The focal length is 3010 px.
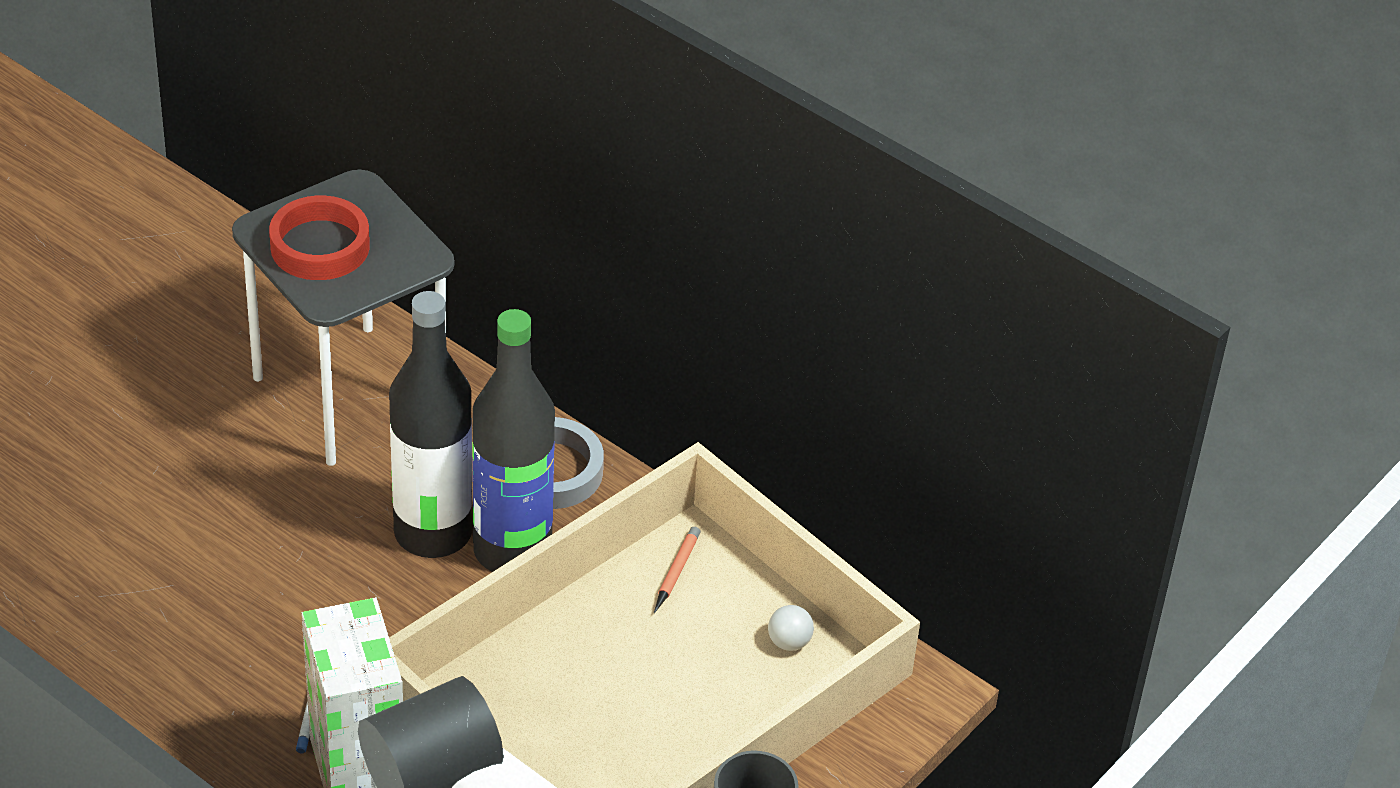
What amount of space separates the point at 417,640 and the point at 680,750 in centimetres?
25.9

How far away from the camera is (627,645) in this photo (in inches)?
110.76

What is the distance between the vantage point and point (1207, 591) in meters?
3.91

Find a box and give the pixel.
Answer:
[346, 685]

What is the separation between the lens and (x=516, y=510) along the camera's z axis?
110.49 inches

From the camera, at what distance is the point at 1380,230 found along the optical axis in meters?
4.43

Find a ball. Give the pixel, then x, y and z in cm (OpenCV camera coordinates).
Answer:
[790,627], at (8.4, 21.7, 278.9)

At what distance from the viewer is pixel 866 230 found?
302.0 centimetres

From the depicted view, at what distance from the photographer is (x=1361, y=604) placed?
2.29 meters

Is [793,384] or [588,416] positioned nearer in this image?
[793,384]

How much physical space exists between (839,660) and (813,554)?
0.334 ft

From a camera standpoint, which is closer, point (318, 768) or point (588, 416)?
point (318, 768)

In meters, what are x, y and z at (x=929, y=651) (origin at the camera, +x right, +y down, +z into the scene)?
(0.216, 0.242, 2.830)

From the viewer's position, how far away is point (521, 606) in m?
2.82

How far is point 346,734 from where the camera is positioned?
2575 mm

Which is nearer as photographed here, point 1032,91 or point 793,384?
point 793,384

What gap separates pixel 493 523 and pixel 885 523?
59.1cm

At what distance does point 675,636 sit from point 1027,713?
23.87 inches

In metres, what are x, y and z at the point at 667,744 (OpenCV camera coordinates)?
(-0.030, 0.319, 2.733)
